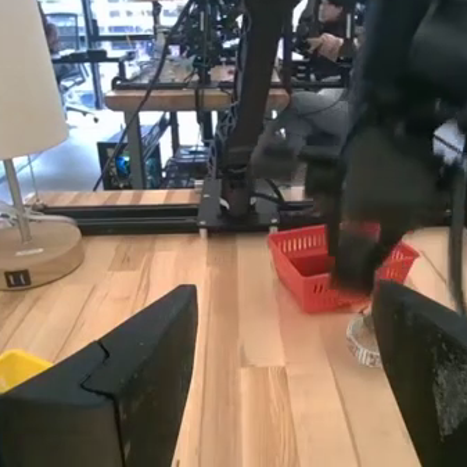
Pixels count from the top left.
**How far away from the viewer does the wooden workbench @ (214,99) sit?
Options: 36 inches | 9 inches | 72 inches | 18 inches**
72 inches

